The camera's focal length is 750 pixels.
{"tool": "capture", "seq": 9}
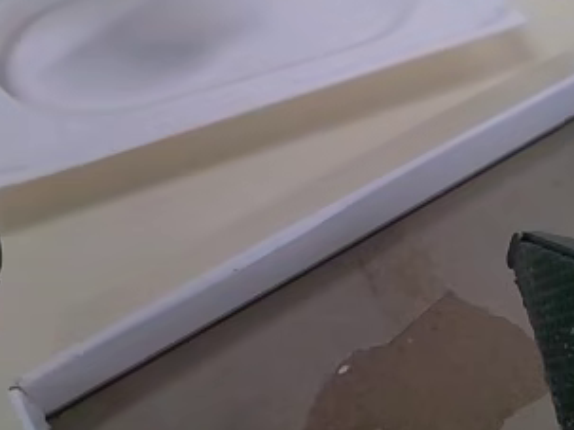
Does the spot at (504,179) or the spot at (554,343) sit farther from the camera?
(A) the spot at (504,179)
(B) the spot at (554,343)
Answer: (A)
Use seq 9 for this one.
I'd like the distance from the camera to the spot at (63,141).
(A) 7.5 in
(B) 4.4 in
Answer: (A)
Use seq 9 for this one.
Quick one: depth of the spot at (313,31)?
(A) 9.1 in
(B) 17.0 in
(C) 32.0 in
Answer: (A)
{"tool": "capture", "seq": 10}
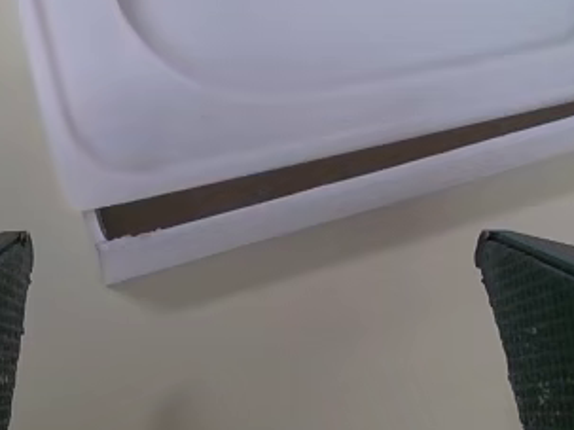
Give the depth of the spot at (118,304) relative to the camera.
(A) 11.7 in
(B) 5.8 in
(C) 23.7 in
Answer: (B)
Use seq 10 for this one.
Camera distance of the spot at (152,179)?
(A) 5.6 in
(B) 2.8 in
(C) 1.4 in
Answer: (A)
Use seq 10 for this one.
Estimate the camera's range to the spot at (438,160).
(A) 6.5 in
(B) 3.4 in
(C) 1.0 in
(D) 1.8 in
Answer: (A)
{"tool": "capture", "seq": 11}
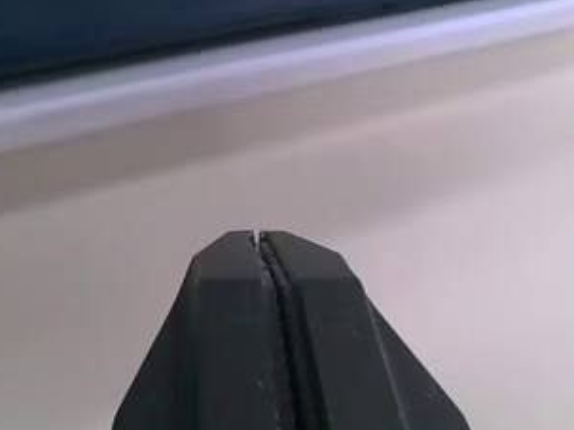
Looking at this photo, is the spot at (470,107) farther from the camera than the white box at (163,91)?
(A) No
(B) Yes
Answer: (B)
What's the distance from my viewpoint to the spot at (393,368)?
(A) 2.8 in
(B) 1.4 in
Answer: (A)
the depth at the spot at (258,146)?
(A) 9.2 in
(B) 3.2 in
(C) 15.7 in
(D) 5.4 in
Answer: (D)
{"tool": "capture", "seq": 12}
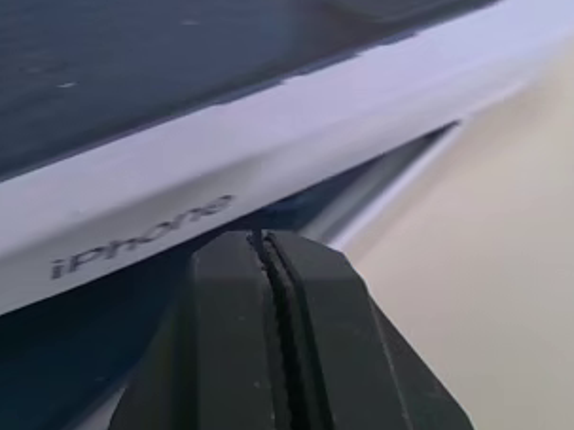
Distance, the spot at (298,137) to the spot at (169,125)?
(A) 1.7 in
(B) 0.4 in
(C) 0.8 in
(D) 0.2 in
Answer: (C)
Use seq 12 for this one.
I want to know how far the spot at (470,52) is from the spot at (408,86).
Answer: 0.6 in
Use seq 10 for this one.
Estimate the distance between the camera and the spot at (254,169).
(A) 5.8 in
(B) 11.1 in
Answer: (A)
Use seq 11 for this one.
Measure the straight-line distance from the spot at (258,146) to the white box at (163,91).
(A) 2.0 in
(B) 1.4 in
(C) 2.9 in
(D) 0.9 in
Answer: (D)
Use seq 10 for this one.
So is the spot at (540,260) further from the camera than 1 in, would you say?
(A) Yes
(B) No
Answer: (A)
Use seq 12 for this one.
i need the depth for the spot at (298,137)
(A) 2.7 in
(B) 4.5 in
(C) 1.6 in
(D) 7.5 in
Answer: (B)
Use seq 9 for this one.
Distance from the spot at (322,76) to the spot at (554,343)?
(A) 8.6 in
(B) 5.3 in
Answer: (B)
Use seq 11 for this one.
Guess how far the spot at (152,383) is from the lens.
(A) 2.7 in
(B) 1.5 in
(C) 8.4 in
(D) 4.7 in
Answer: (A)
